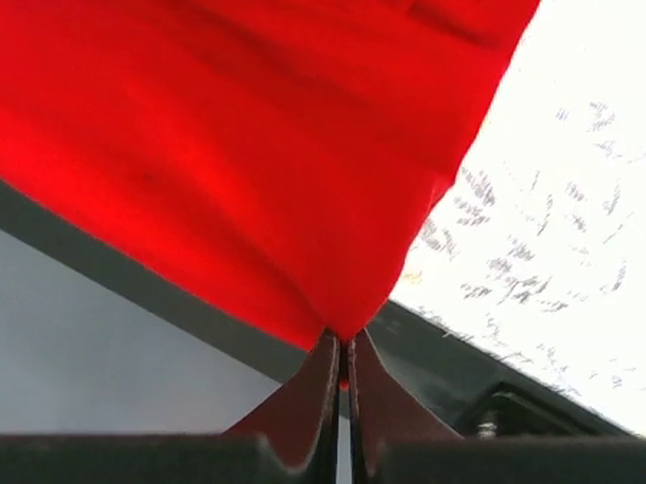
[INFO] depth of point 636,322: 286 mm
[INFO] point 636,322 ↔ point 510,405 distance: 98 mm
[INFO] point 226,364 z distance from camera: 424 mm
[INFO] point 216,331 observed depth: 406 mm
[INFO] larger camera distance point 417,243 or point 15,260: Point 15,260
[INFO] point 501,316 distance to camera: 315 mm
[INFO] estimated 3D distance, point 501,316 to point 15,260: 363 mm
